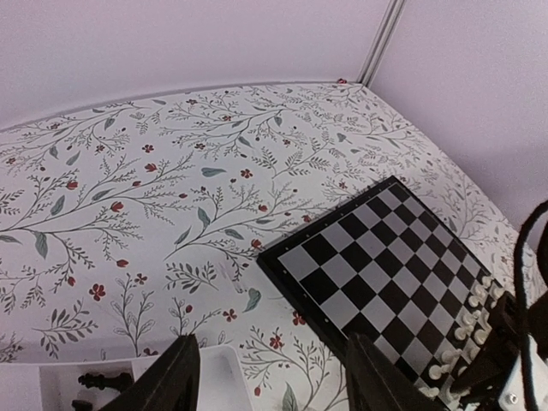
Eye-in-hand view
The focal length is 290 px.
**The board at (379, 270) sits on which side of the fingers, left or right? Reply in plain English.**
Hmm, right.

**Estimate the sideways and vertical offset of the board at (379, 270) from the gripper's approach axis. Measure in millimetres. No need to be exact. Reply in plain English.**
Move the gripper 122 millimetres right and 118 millimetres down.

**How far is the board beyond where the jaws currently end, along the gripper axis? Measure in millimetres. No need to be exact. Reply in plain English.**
Approx. 186 millimetres.

